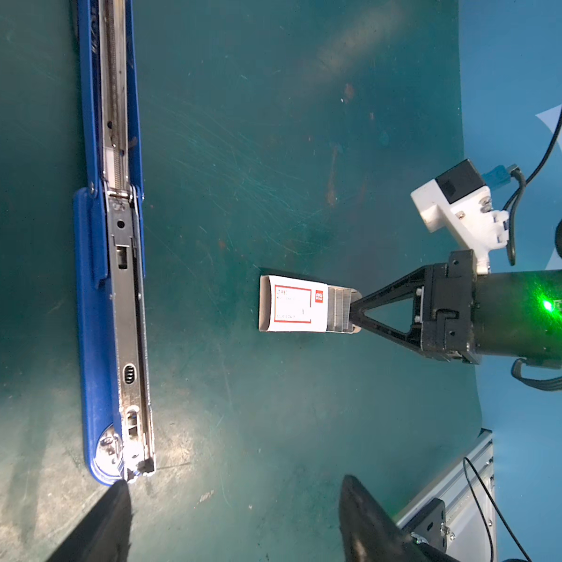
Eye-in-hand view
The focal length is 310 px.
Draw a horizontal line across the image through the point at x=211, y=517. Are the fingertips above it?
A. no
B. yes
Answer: B
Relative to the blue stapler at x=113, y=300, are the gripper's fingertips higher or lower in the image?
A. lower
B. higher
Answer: A
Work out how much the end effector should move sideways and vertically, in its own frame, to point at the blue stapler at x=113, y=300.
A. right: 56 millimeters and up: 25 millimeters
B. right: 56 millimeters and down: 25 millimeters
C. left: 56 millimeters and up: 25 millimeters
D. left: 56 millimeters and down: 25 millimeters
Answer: C
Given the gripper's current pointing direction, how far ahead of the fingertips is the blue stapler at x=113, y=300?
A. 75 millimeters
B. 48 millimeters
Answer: A
